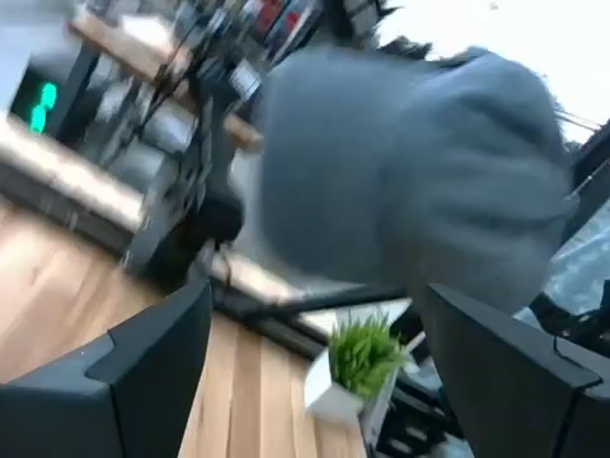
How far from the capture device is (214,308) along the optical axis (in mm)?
609

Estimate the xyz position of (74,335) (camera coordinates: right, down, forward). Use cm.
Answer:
(-25.1, 11.5, 43.3)

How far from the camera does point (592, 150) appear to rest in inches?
21.29

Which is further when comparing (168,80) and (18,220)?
(168,80)

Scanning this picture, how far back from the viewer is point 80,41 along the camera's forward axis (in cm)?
136.9

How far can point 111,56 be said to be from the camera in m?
1.40

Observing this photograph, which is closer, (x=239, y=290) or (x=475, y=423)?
(x=475, y=423)

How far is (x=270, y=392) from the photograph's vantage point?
0.56 meters

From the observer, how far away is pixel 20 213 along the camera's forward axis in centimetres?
51.8

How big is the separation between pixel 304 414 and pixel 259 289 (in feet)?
0.77

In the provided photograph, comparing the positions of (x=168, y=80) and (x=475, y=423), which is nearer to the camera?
(x=475, y=423)

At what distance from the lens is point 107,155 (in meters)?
2.36

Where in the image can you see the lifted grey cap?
(412,178)

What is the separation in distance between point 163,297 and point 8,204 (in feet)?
0.76

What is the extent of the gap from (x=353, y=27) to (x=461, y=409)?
339 millimetres

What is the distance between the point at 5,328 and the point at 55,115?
4.698 feet

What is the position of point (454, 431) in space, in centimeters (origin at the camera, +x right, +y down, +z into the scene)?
(28.3, 38.5, 78.6)

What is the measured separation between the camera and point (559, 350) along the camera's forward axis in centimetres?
7.2
